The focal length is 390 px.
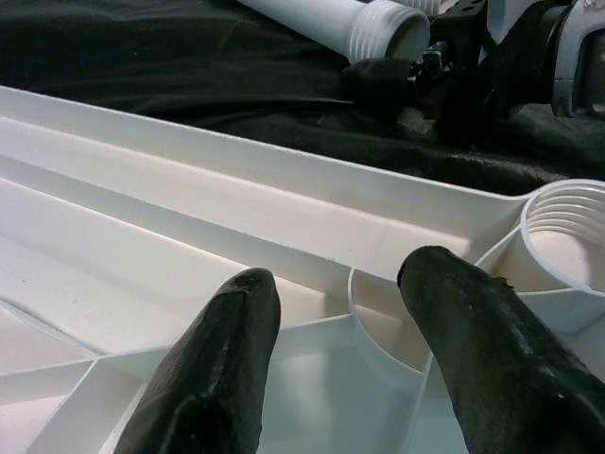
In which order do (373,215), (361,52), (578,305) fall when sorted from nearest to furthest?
(578,305) < (373,215) < (361,52)

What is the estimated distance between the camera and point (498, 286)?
7.3cm

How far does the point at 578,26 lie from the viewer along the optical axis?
160 millimetres

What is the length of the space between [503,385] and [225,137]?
16.2 cm

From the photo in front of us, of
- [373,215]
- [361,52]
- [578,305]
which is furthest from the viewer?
[361,52]

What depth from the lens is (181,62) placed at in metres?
0.285

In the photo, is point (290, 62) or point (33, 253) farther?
point (290, 62)

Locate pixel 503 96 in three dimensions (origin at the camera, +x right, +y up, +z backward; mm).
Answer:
(98, 64, -189)

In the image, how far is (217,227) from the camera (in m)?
0.180

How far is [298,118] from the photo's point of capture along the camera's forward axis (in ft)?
0.778

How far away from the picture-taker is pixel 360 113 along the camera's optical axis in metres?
0.234

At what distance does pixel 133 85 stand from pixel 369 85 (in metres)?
0.170

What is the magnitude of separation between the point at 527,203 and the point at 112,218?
0.189 m

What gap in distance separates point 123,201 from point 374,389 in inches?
5.85

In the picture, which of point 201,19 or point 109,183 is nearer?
point 109,183

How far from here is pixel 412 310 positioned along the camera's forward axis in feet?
0.330

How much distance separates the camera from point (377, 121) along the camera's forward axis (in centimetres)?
22.9

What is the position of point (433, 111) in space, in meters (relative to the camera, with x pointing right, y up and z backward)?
(0.067, 0.061, -0.203)

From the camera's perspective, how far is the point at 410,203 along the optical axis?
173 mm

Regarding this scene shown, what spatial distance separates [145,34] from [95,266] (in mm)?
219

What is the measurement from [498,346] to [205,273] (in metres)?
0.132

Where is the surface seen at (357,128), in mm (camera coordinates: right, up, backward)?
(30, 58, -228)

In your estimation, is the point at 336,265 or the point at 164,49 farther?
the point at 164,49
